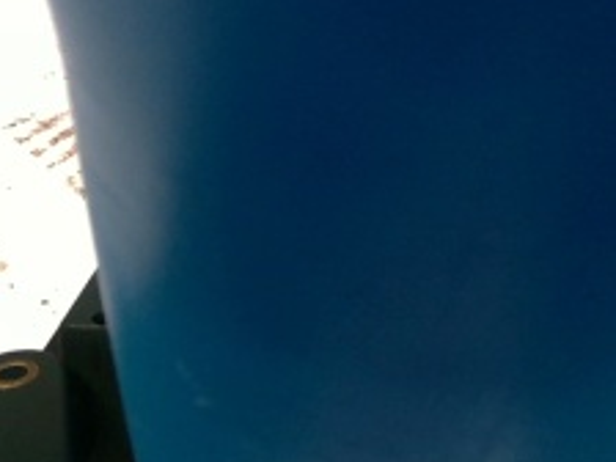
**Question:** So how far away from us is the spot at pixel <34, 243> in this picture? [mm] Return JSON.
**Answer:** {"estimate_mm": 197}

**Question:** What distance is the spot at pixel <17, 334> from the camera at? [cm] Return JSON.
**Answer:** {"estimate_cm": 17.2}

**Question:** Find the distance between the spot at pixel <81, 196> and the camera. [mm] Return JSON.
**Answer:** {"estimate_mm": 216}

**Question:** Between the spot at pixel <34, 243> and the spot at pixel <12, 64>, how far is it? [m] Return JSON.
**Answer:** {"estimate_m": 0.121}

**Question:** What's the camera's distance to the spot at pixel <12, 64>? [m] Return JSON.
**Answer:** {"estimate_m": 0.273}

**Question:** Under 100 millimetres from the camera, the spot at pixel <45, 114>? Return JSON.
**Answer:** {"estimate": false}

